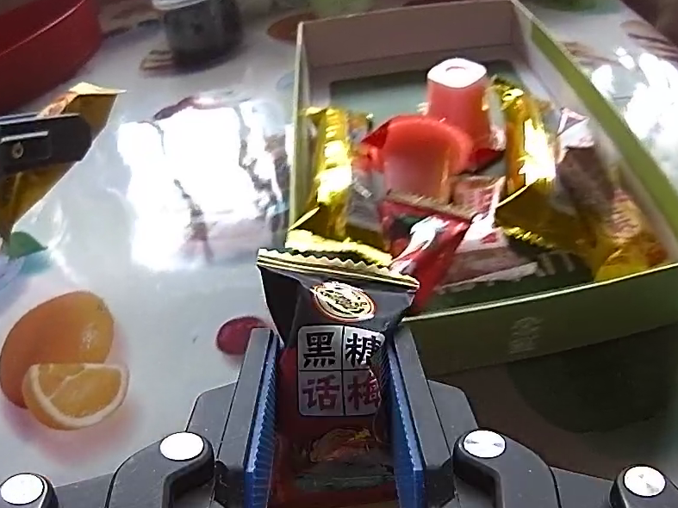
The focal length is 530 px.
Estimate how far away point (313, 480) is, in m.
0.101
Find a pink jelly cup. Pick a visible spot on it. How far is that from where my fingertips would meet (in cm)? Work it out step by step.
Where the fingertips would meet: pixel (329, 351), depth ≈ 12.9 cm
Pink jelly cup: pixel (419, 151), depth ≈ 21.5 cm
Ahead = object depth − fingertip depth = 21.5 − 12.9 = 8.6 cm
Right of the fingertips ≈ 3.8 cm
Down from the fingertips ≈ -5.9 cm
Total distance = √(ahead² + right² + down²) = √(8.6² + 3.8² + (-5.9)²) = 11.1 cm
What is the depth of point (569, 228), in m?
0.180
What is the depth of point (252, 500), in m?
0.072
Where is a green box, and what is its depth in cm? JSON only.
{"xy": [338, 49], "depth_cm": 34.8}
